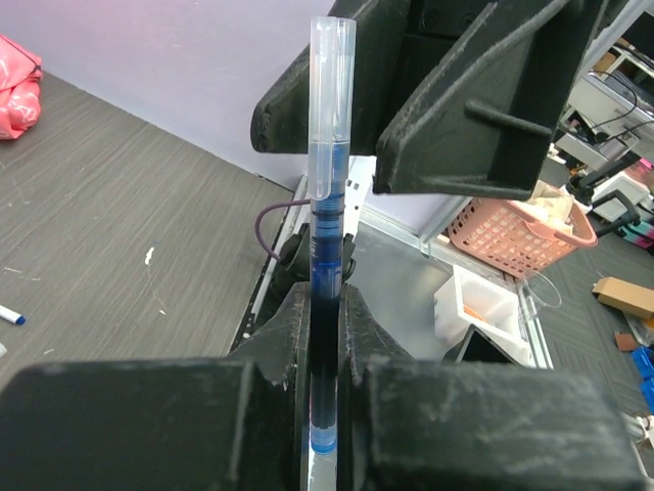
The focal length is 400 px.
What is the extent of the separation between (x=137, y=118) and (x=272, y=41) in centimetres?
28.6

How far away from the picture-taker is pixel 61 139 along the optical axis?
61.4cm

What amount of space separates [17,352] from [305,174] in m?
0.563

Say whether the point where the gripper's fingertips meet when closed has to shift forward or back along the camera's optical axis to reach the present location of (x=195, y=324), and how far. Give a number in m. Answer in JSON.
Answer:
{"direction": "forward", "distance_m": 0.363}

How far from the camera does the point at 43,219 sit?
513 millimetres

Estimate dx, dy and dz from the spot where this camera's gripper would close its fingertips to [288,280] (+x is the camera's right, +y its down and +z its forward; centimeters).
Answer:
(-5.1, 3.0, 41.0)

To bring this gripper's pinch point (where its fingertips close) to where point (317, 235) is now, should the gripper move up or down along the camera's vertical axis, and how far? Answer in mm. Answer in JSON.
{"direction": "up", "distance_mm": 20}

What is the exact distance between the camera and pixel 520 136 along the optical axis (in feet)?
0.446

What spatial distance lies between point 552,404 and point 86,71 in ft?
2.960

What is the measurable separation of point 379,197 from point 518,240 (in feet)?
1.032

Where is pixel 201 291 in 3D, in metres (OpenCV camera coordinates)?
(-0.172, 0.060, 0.550)

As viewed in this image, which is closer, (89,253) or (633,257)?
(89,253)

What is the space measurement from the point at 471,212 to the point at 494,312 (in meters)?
0.227

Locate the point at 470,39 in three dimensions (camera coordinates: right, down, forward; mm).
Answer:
(37, -54, 103)

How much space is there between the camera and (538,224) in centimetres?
80.6

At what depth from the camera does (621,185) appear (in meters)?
2.721

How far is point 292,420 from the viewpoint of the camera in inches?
2.12

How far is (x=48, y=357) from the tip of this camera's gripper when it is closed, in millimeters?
403

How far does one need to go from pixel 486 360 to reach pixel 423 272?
22.6 centimetres

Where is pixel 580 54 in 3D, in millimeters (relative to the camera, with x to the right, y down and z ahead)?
(80, -61, 125)

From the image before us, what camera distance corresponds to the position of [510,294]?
734 mm

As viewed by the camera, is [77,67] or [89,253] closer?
[89,253]

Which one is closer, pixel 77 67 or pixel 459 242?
pixel 77 67

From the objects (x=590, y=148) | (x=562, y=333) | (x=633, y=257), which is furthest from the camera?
(x=633, y=257)

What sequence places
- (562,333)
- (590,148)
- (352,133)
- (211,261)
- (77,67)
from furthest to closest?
1. (562,333)
2. (590,148)
3. (77,67)
4. (211,261)
5. (352,133)

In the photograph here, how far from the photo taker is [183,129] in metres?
0.754

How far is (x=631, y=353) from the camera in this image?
8.677 ft
